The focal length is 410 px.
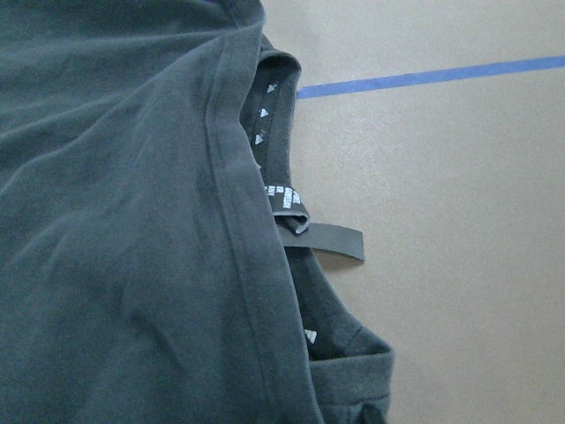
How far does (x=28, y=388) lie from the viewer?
0.546 ft

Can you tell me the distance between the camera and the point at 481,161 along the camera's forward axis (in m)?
0.224

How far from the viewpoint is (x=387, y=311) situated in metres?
0.185

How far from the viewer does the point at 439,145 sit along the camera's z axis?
23.1cm

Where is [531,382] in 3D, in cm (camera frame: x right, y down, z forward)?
(10.2, 7.1, 16.7)

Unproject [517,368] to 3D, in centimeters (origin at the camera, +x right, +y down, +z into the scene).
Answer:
(9.8, 6.6, 17.0)

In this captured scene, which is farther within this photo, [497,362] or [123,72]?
[123,72]

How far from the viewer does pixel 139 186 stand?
195 mm

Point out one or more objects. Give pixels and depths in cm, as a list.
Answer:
- collar [269,116]: 24.5 cm

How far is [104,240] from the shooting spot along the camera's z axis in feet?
0.623

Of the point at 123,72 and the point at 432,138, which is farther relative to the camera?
the point at 123,72

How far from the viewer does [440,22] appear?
28.6cm

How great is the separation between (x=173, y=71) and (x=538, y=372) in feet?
0.745

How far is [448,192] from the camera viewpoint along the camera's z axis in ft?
0.707

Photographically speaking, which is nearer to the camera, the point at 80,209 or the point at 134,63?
the point at 80,209

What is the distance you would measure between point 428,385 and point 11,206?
218 mm

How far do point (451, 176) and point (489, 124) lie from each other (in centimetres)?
4.6

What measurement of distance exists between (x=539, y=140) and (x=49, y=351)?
26.9cm
